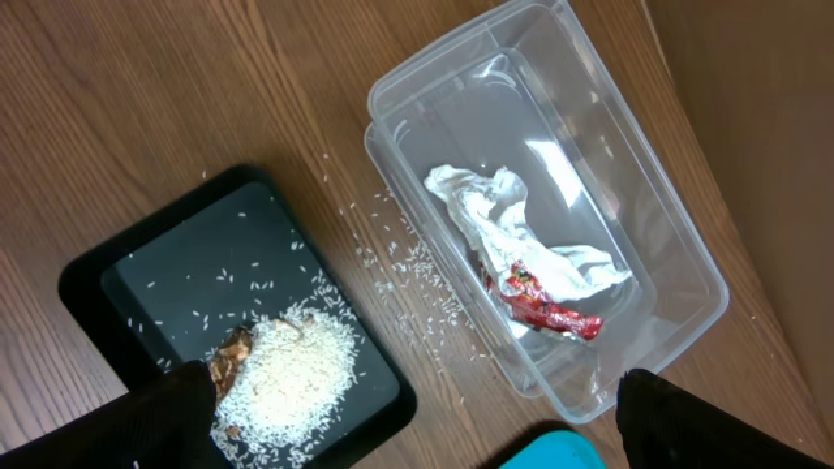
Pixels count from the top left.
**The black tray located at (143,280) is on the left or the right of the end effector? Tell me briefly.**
My answer: left.

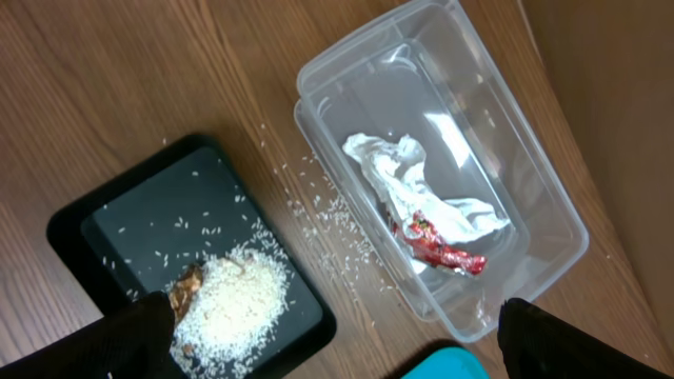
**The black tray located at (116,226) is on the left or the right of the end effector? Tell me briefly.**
My answer: left.

